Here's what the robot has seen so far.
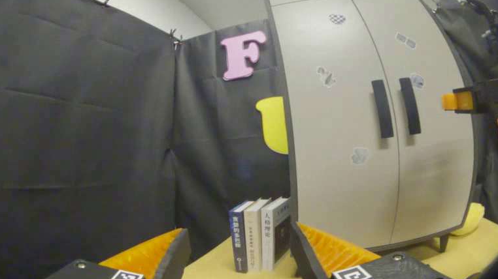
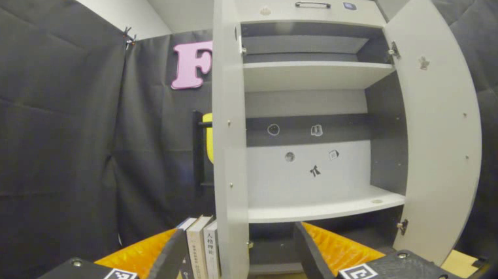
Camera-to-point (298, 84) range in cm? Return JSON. {"estimate_cm": 74.9}
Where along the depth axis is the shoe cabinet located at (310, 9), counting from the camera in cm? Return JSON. {"estimate_cm": 54.9}
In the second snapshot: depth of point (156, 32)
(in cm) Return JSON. {"estimate_cm": 213.7}
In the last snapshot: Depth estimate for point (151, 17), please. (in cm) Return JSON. {"estimate_cm": 199.1}
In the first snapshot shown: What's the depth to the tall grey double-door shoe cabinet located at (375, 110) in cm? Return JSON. {"estimate_cm": 46.4}
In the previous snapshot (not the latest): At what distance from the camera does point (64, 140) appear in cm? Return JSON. {"estimate_cm": 60.5}
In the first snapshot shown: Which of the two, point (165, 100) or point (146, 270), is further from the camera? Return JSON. {"estimate": "point (165, 100)"}
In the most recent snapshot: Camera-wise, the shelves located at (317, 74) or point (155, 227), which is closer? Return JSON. {"estimate": "shelves located at (317, 74)"}
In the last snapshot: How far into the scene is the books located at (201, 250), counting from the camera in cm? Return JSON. {"estimate_cm": 61.4}
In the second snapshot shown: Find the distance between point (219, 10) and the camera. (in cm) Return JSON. {"estimate_cm": 30.5}
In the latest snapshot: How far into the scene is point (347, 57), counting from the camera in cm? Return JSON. {"estimate_cm": 83.2}
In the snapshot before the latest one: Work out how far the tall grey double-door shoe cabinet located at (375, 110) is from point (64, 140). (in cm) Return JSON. {"estimate_cm": 109.5}
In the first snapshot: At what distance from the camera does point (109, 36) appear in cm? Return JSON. {"estimate_cm": 80.6}
